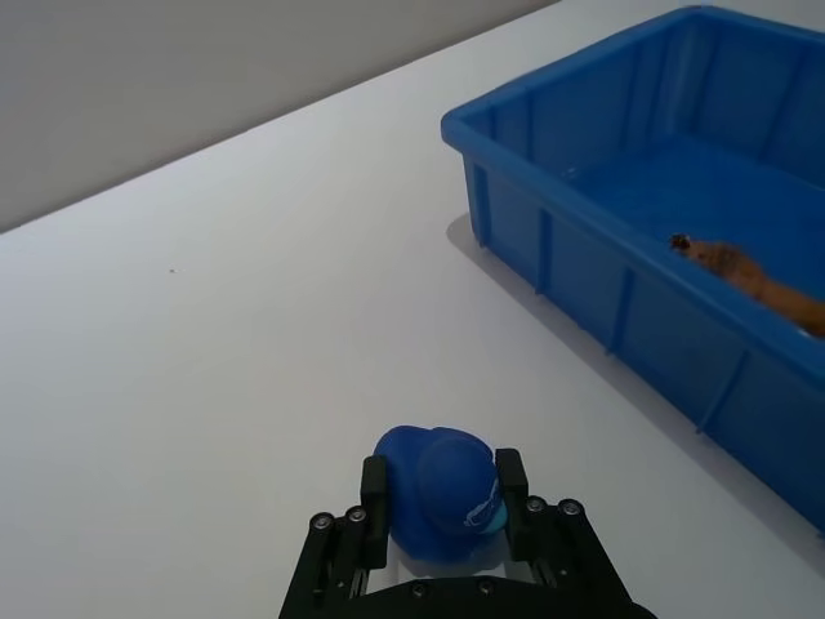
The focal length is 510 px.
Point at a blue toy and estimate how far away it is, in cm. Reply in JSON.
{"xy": [447, 510], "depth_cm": 12.9}
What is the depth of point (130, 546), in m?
0.177
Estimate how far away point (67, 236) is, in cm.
31.8
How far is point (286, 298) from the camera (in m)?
0.255
